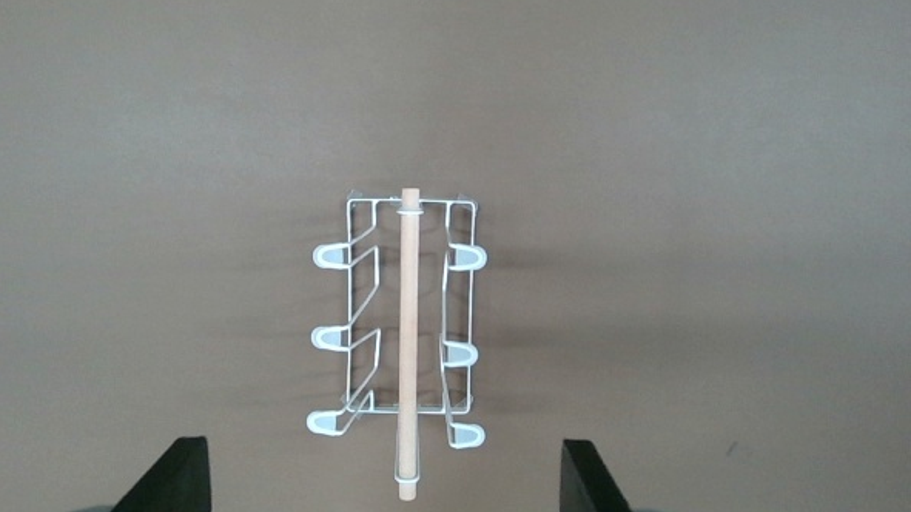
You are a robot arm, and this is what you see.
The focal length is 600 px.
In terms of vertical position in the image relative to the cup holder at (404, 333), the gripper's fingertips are further down.
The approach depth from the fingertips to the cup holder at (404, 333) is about 29.8 cm.
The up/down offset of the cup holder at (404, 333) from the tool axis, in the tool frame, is 3.0 cm down.
